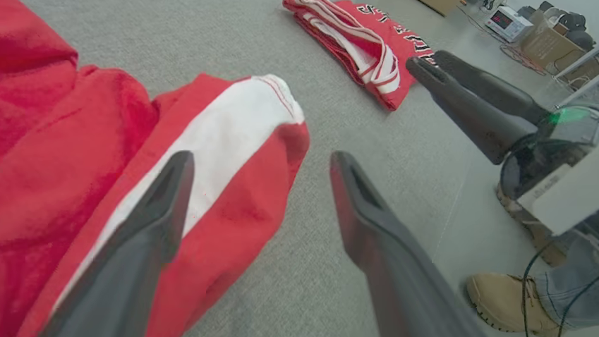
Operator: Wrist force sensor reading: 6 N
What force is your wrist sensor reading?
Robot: 6 N
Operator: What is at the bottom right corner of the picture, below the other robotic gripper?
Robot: A tan shoe or boot
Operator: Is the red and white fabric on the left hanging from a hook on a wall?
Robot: No, it isn't.
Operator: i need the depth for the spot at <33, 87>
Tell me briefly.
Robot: Estimated at 0.14 m.
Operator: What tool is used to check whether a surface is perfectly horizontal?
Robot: A spirit level
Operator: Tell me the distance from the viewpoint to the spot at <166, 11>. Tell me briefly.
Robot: About 0.28 m.
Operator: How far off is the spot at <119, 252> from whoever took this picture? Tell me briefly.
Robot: Depth: 0.07 m.
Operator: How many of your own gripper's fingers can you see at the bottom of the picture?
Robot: I can see two of my gripper's fingers.
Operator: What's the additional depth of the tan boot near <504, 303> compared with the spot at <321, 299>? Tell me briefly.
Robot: Close to 0.58 m.
